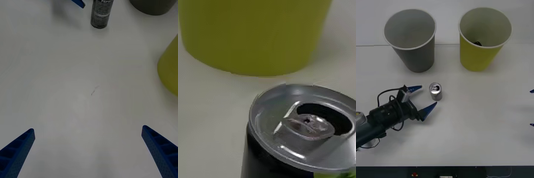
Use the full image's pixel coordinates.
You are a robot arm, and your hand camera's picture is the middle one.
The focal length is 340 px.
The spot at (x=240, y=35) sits 33.2 centimetres from the camera.
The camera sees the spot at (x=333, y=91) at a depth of 14.9 centimetres.
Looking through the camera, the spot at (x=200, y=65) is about 36.3 centimetres away.
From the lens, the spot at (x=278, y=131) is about 12.4 centimetres away.
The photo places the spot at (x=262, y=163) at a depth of 11.7 centimetres.
